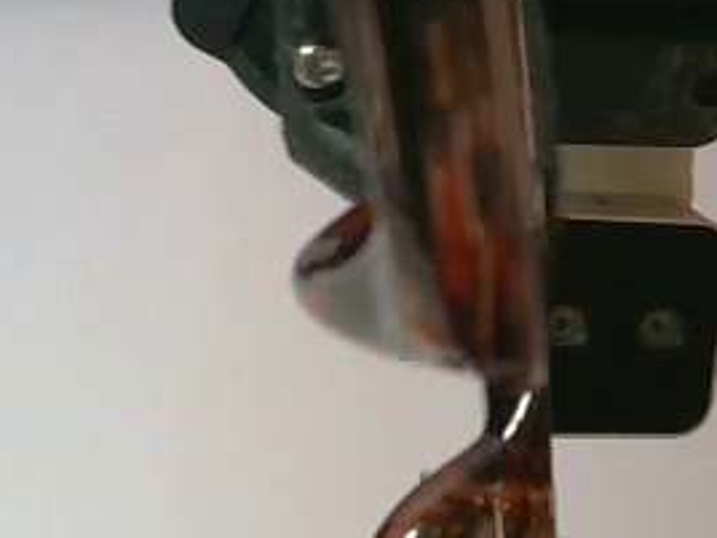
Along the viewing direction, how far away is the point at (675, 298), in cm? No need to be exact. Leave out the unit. 18
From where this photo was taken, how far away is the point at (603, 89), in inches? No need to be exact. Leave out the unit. 6
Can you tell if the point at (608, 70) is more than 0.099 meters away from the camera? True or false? true
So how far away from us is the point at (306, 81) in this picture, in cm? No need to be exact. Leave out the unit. 14
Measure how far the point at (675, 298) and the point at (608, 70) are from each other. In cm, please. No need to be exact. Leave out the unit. 5
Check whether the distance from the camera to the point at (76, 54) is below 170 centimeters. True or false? true
